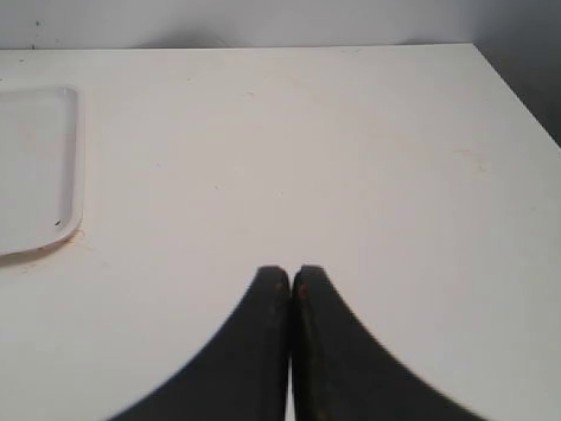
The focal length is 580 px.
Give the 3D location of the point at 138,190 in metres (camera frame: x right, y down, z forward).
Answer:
(-0.114, -0.016, 0.467)

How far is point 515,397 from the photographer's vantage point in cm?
32.0

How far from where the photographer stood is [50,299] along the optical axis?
37.4 centimetres

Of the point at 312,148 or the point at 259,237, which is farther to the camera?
the point at 312,148

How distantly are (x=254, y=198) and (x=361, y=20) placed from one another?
13.19 inches

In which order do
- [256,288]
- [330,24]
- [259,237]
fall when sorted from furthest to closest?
[330,24], [259,237], [256,288]

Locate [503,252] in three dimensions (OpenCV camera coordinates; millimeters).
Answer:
(155, 29, 412)

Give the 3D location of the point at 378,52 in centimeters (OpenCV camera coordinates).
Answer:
(11.9, -19.1, 69.7)

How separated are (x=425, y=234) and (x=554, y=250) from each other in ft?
0.29

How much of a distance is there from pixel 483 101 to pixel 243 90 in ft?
0.81

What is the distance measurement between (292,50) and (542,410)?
504 mm

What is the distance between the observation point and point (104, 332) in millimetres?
353

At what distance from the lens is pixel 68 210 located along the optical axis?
1.458 feet

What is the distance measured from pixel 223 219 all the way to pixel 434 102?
0.28 metres

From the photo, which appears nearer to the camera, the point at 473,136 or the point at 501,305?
the point at 501,305

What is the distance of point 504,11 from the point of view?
67.9cm

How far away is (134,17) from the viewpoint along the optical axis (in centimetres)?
68.1

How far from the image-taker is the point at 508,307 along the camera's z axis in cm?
37.1

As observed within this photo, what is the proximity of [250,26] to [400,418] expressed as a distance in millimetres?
674

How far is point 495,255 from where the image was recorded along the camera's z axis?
0.41 meters

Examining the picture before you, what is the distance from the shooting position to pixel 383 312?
0.37 m

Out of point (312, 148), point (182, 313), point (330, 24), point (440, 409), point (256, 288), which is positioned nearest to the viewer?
point (440, 409)
